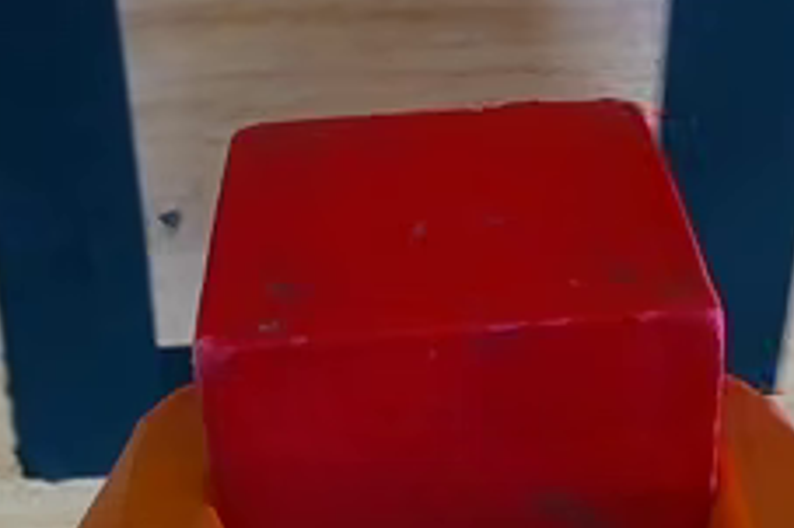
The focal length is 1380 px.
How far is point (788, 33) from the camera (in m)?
0.158
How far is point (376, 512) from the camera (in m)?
0.116
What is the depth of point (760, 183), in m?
0.168
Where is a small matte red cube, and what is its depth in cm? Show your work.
Location: (459, 312)
Edges: (208, 422), (717, 385)
Apparent size = √((717 − 208)² + (422 − 385)²) = 510 px
Actual size ≈ 4.1 cm
Distance from the camera = focal length × actual size / apparent size = 1380 × 4.1 / 510 = 11.1 cm
